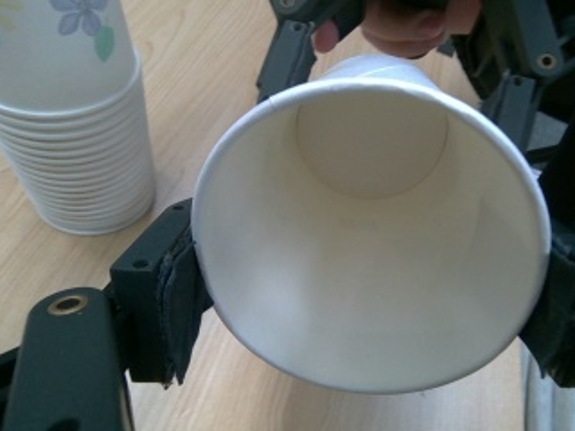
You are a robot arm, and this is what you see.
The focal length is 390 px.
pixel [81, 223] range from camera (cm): 23
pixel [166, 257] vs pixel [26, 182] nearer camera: pixel [166, 257]
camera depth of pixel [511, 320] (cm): 8
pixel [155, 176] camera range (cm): 27
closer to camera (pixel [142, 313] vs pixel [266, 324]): pixel [142, 313]
